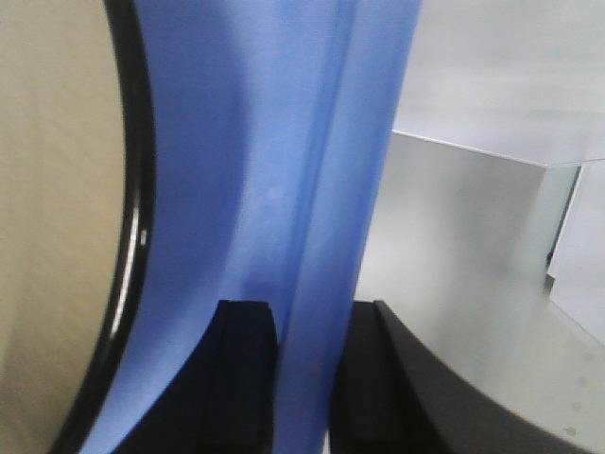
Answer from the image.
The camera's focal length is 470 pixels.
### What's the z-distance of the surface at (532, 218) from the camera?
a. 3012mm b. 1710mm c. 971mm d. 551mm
c

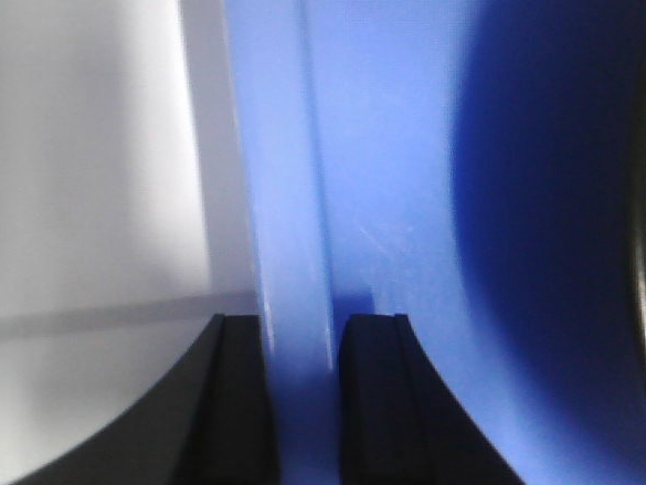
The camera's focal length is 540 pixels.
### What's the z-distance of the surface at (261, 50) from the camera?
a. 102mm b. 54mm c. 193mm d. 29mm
a

